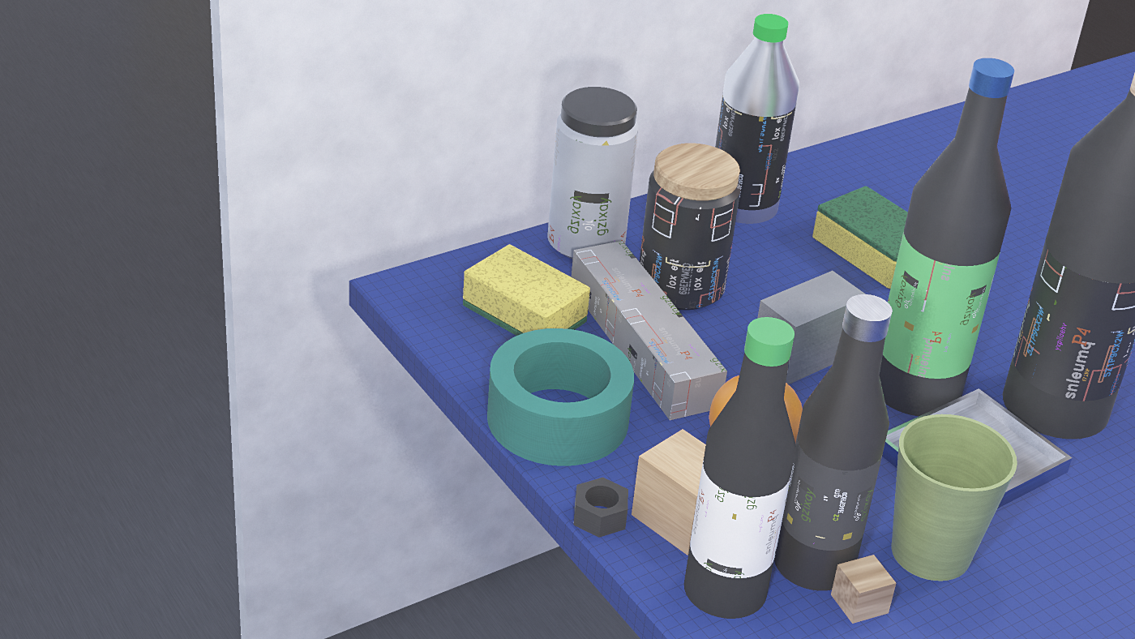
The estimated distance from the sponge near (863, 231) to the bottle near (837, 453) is 0.44 meters.
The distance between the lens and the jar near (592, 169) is 1.54 meters.
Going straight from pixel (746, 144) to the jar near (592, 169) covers 0.17 meters.
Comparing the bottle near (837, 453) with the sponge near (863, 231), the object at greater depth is the sponge.
